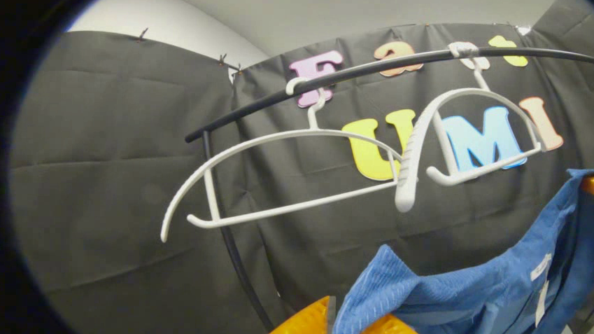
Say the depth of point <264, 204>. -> 116.1 cm.
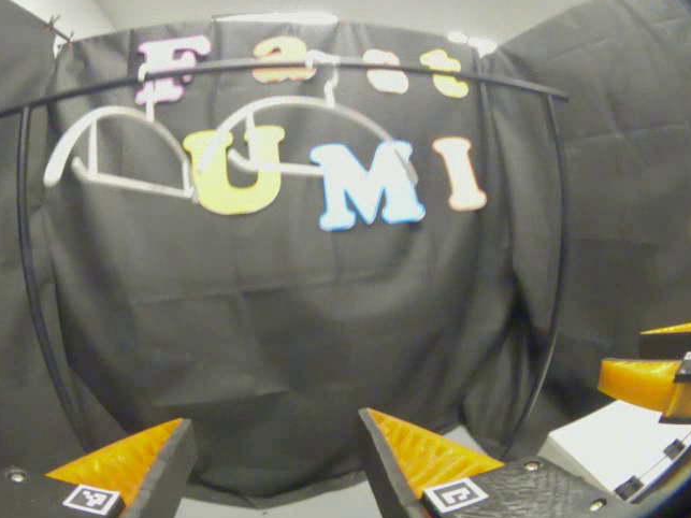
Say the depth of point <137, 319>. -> 101.3 cm.
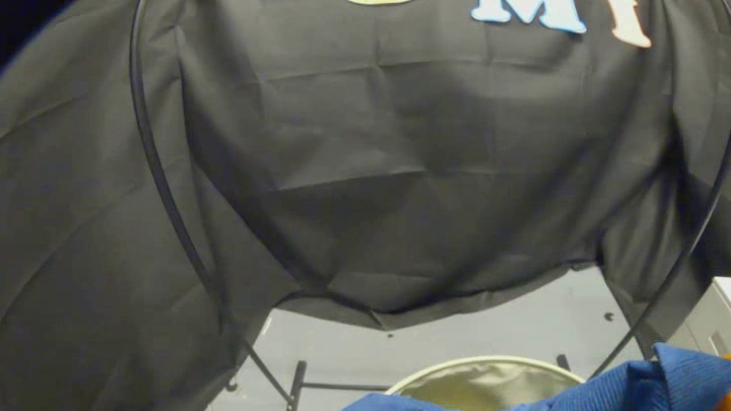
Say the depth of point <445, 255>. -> 116.8 cm.
